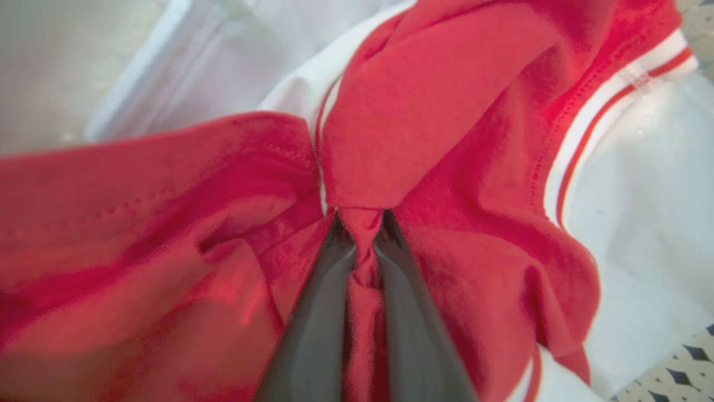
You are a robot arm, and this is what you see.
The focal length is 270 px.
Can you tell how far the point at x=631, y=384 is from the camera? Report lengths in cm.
12.0 cm.
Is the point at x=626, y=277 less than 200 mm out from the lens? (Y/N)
Y.
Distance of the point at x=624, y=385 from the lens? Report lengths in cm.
12.1 cm.
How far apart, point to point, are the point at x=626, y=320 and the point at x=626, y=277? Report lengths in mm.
22 mm.
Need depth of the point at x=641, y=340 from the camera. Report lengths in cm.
11.9 cm.
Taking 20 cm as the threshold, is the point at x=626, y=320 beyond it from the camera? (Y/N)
N.
